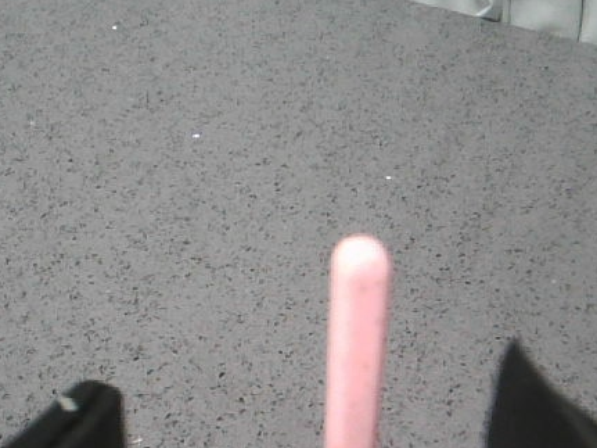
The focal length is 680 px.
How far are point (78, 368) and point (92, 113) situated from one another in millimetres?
195

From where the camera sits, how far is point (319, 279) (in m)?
0.354

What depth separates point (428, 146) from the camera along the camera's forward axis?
1.402 feet

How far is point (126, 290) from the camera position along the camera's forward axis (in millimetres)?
348

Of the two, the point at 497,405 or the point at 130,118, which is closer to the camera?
the point at 497,405

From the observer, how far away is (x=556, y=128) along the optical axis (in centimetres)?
43.9

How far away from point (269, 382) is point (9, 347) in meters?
0.126

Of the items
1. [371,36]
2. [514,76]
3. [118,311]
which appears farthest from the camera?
[371,36]

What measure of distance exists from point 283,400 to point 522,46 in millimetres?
334

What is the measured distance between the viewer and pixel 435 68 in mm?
485

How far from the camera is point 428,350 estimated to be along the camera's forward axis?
325 millimetres

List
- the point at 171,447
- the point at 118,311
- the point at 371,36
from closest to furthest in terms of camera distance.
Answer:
the point at 171,447, the point at 118,311, the point at 371,36

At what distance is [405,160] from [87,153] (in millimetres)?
195

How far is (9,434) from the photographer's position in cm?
29.4

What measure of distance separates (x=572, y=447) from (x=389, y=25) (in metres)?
0.471

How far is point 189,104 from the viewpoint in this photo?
455mm

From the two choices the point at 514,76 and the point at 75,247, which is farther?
the point at 514,76

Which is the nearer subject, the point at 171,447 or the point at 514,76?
the point at 171,447

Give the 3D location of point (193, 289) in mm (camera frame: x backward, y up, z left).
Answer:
(-349, -33, 54)

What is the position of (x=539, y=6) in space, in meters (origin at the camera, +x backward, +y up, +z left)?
(-0.505, 0.158, -0.175)

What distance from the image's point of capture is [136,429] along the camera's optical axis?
0.970 ft

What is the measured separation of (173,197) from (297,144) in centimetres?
8.6

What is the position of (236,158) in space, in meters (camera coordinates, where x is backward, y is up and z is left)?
(-0.418, 0.040, 0.038)
